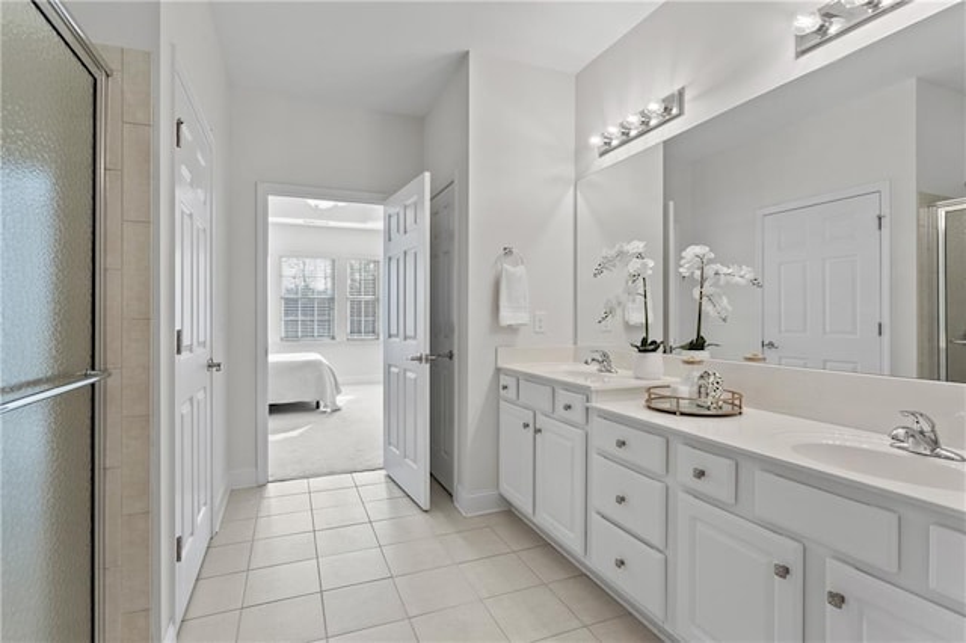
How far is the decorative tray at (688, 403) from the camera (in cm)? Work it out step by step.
Edges: (644, 399), (742, 405)
Physical size ≈ 37.5 cm
Apparent size = √((742 - 644)² + (405 - 399)²) = 98 px
Focal length ≈ 490 px
Distance = focal length · physical size / apparent size = 490 · 37.5 / 98 = 187.5 cm
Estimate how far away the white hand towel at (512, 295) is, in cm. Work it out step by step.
Edges: (514, 265), (514, 326)
Physical size ≈ 36.4 cm
Apparent size = 326 - 265 = 61 px
Distance = focal length · physical size / apparent size = 490 · 36.4 / 61 = 292.4 cm
